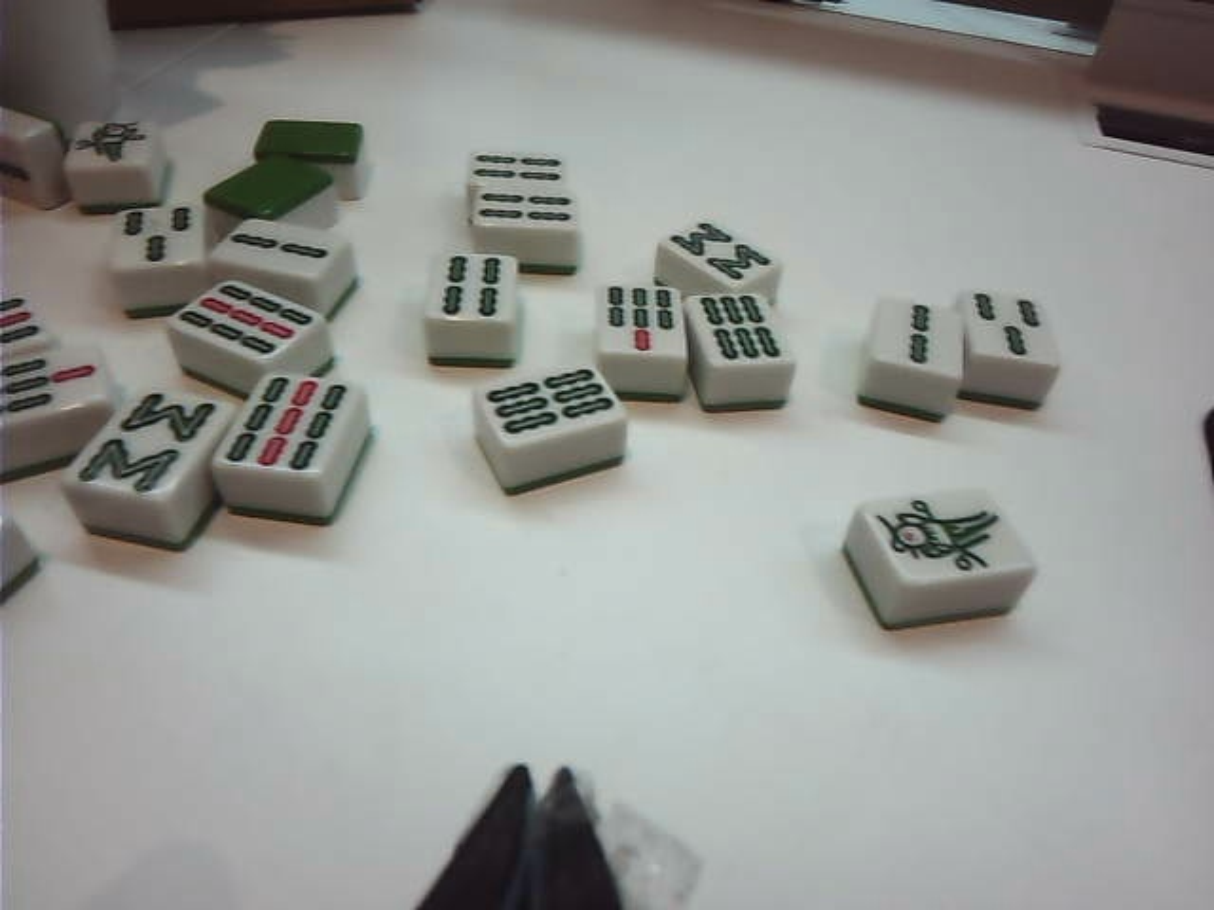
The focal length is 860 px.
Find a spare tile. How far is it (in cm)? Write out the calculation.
Location: (549, 419)
Edges: (480, 446), (622, 406)
Apparent size = √((622 - 480)² + (446 - 406)²) = 148 px
True size ≈ 4.8 cm
Distance from the camera = focal length × true size / apparent size = 860 × 4.8 / 148 = 27.9 cm
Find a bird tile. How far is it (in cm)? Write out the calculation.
Location: (939, 556)
Edges: (930, 496), (947, 620)
Apparent size = √((947 - 930)² + (620 - 496)²) = 125 px
True size ≈ 3.7 cm
Distance from the camera = focal length × true size / apparent size = 860 × 3.7 / 125 = 25.5 cm
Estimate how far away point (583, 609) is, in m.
0.251
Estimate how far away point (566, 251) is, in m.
0.366
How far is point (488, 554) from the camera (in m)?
0.262
